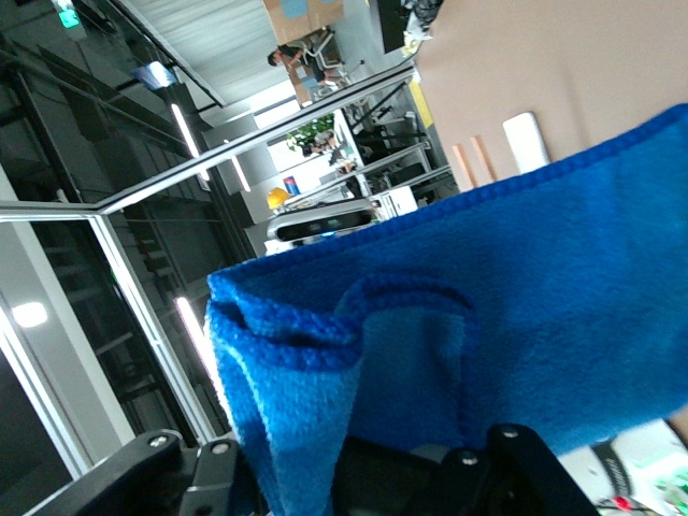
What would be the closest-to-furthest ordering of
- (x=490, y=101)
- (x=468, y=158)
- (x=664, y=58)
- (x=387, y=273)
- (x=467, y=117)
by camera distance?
(x=387, y=273), (x=664, y=58), (x=490, y=101), (x=467, y=117), (x=468, y=158)

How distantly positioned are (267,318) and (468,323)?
2.55 inches

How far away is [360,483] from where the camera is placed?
3.63 inches

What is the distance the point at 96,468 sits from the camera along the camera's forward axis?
9.3 centimetres

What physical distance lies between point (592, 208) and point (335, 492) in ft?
0.395

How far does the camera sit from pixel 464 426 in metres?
0.129

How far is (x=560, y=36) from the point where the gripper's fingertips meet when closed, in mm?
708

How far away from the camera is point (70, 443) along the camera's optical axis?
94.8 centimetres

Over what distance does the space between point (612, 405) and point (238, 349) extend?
0.133 meters

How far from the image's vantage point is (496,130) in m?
0.984

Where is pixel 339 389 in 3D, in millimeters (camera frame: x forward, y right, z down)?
(86, -2, 27)

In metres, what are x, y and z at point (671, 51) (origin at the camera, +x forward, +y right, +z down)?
(0.475, 0.373, -0.240)

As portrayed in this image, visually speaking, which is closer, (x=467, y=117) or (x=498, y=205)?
(x=498, y=205)

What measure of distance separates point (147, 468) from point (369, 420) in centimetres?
5.9

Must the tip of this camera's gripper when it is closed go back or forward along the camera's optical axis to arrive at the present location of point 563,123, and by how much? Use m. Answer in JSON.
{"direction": "forward", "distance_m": 0.554}

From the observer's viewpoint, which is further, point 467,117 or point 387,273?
point 467,117

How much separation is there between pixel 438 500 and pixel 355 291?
0.051m

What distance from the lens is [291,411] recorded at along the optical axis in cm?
8.6

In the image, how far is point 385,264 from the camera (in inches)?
5.02

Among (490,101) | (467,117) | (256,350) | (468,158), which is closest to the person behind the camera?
(256,350)

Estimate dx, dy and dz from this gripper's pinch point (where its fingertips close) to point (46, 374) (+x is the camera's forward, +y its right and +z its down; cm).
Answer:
(76.3, -66.4, 19.9)

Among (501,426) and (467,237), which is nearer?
(501,426)

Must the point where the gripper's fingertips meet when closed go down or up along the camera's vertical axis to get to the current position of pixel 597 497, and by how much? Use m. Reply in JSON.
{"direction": "down", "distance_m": 0.407}

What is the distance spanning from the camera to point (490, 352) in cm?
13.4

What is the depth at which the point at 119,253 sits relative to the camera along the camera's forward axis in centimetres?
137.2

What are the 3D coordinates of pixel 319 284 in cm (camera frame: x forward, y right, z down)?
(12.3, -0.8, 0.7)

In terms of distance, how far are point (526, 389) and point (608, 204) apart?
6.9 cm
